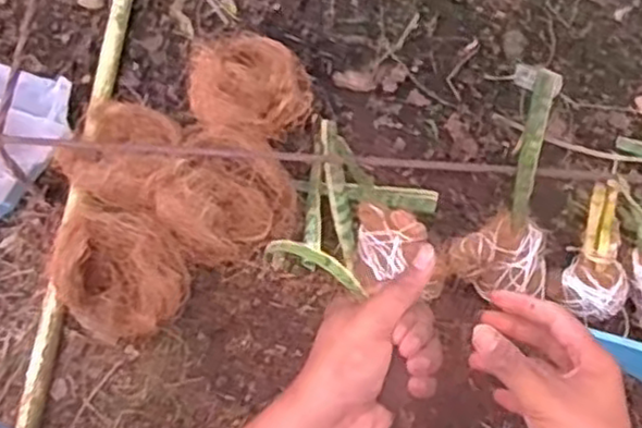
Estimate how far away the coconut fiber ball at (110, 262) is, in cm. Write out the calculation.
Edge pixels: (68, 209), (175, 316)
Real span ~ 15.0 cm
Apparent span = sqrt((175 - 68)**2 + (316 - 209)**2) = 151 px
Focal length ~ 760 px
Depth = focal length * real span / apparent span = 760 * 15.0 / 151 = 75.5 cm
